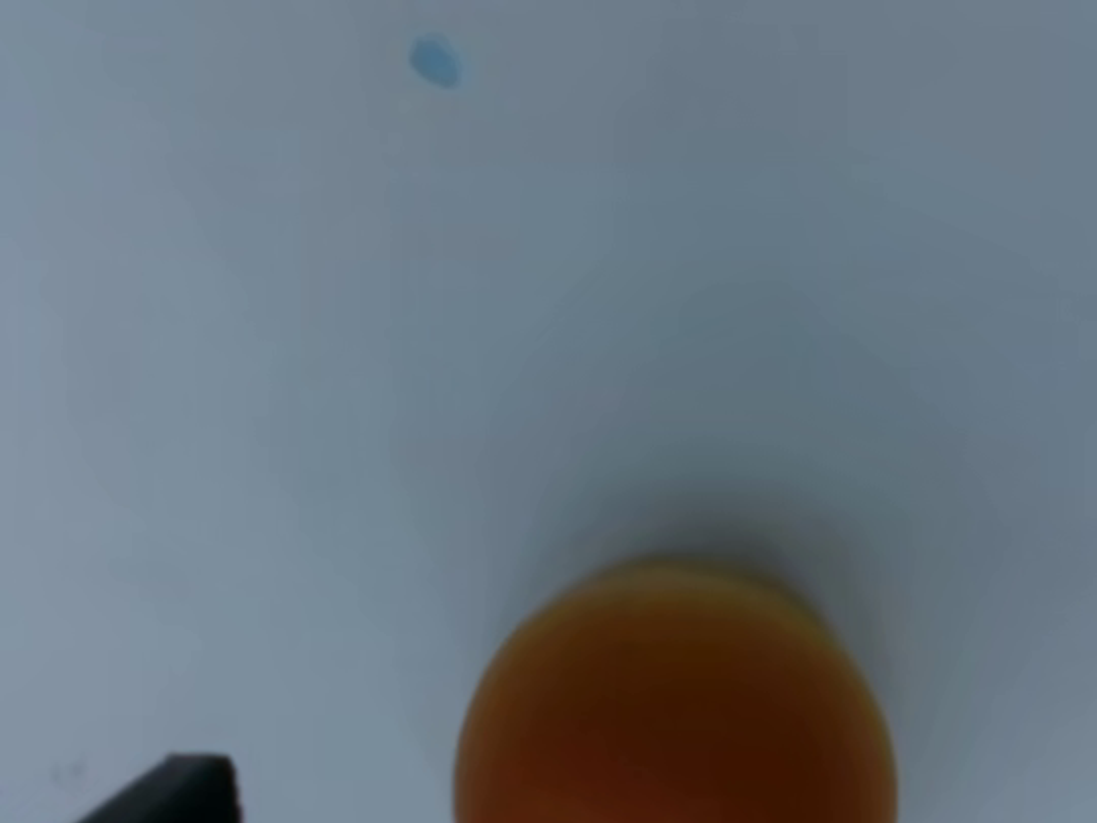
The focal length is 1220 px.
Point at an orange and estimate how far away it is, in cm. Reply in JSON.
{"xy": [675, 761], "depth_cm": 16.7}
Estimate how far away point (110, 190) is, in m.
0.200
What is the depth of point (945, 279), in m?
0.199
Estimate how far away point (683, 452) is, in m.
0.206
